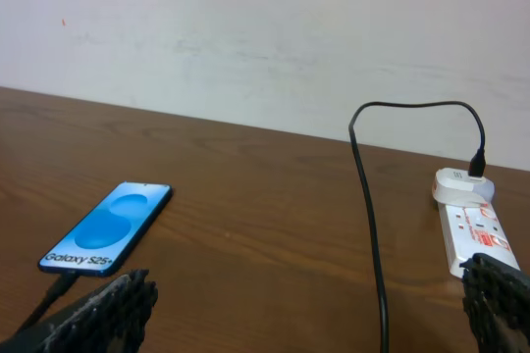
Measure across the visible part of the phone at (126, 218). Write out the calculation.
Real size ≈ 14.9 cm
Opposite edges: (72, 270), (162, 184)
Apparent size = √((162 - 72)² + (270 - 184)²) = 124 px
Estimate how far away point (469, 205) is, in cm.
39.5
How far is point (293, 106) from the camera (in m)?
0.61
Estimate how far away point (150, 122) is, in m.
0.65
